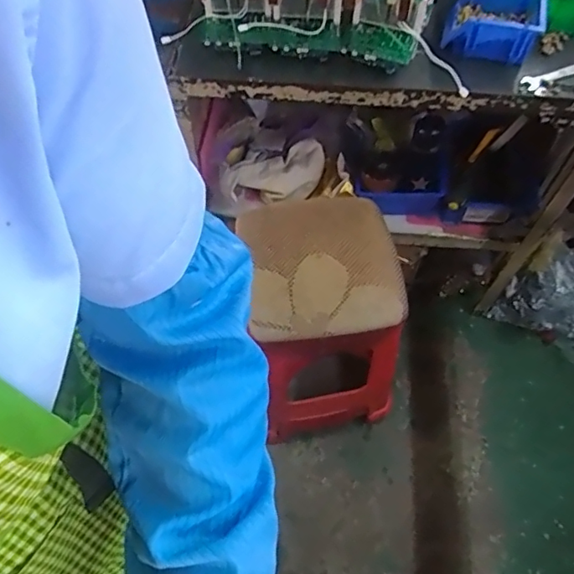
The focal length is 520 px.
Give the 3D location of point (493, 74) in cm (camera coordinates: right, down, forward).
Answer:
(33.8, -34.6, 86.7)

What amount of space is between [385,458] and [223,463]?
3.343ft

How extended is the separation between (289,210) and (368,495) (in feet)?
2.282

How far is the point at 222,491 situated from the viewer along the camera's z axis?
0.327 m

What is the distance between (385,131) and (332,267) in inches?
16.92

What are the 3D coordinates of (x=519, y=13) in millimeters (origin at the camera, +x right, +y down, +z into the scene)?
(388, -456, 890)

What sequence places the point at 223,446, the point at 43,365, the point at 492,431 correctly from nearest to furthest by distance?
the point at 43,365, the point at 223,446, the point at 492,431

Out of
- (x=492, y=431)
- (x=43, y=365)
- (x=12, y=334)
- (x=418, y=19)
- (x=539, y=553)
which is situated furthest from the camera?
(x=492, y=431)

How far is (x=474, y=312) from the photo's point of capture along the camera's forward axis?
1.471 meters

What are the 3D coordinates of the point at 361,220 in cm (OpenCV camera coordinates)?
(14.1, -12.5, 100.0)

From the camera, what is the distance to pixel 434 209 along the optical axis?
1174 mm

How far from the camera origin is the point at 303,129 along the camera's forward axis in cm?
125.5

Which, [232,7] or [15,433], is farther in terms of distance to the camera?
[232,7]

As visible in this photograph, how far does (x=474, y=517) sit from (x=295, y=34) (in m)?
1.095

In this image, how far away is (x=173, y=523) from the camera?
318mm

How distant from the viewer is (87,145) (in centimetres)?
21.1

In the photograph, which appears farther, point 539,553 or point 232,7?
point 539,553

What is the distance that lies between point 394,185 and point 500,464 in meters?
0.727

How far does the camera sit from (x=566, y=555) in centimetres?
116.4

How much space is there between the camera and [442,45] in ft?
2.913

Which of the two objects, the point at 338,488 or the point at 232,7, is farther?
the point at 338,488

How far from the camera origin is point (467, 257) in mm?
1411

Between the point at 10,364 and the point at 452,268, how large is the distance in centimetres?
134.9
